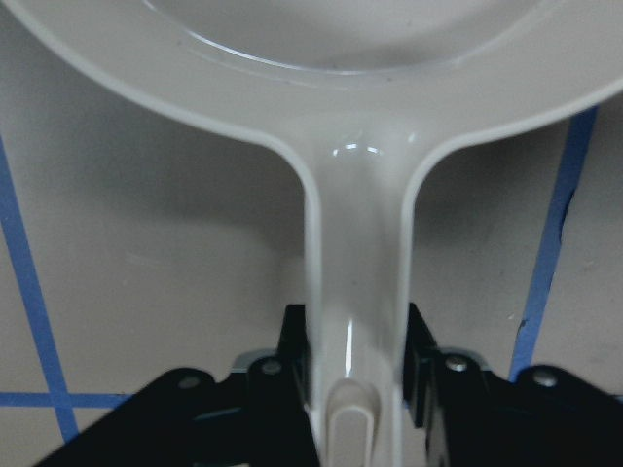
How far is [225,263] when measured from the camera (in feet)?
0.671

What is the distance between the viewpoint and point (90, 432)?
3.38 inches

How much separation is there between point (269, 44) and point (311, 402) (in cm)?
13.1

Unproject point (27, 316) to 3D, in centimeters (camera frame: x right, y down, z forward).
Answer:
(-13.6, 4.0, 21.3)

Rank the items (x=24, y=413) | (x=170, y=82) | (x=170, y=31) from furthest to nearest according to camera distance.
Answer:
(x=24, y=413) → (x=170, y=31) → (x=170, y=82)

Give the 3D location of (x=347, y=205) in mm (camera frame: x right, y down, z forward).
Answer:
(11, -10, 162)

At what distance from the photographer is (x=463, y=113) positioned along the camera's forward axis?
14.8 centimetres

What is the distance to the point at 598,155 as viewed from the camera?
0.624 ft

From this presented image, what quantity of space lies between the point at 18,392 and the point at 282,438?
210mm

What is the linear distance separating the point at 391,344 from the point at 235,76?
11.0 centimetres

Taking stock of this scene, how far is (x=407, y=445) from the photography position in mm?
246

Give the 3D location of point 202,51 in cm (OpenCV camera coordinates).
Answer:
(-4.2, -6.8, 16.8)

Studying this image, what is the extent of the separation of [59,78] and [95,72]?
0.068m

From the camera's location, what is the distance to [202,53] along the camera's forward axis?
16.8cm

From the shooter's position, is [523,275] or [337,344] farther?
[523,275]

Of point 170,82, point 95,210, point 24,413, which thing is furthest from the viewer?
point 24,413

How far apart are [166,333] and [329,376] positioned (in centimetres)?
9.6

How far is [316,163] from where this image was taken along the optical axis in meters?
0.155

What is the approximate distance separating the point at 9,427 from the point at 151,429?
0.203m

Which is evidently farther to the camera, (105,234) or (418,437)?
(418,437)

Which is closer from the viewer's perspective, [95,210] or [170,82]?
[170,82]

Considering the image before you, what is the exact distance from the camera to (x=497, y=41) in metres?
0.171

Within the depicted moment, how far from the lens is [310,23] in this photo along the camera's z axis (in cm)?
17.0
